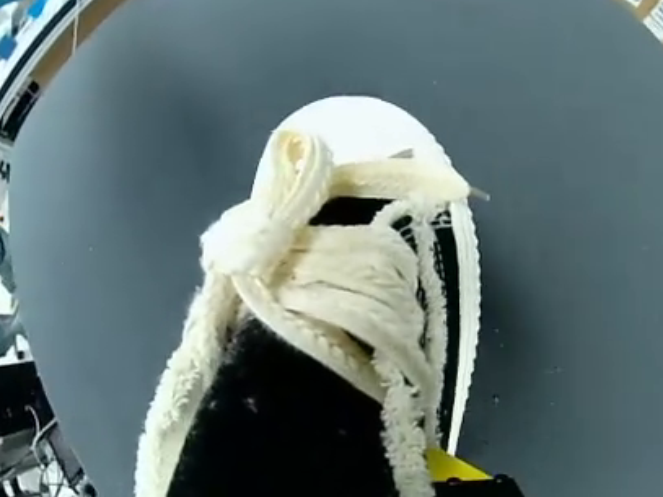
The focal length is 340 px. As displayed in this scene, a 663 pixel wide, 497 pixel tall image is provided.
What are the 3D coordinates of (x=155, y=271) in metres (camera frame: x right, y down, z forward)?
(-0.124, 0.010, 0.218)

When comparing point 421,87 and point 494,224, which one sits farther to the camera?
point 421,87

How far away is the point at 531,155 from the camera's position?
0.181m

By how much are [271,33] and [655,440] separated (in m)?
0.423

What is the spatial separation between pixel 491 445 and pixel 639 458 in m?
0.120

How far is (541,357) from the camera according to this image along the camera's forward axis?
158 millimetres

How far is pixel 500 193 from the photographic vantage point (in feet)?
0.594

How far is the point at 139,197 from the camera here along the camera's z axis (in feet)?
0.768

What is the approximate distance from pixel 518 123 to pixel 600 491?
25.4cm

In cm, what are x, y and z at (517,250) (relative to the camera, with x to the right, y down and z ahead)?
(10.3, -0.2, 17.3)

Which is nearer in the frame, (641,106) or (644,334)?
(644,334)

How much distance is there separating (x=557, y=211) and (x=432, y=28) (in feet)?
0.538

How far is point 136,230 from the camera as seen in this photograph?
0.229 metres

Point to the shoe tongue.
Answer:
(292,453)

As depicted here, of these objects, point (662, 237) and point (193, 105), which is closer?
point (662, 237)

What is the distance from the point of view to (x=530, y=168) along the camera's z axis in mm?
180

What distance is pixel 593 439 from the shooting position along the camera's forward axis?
139 millimetres

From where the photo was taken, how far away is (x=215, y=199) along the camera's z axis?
0.710ft
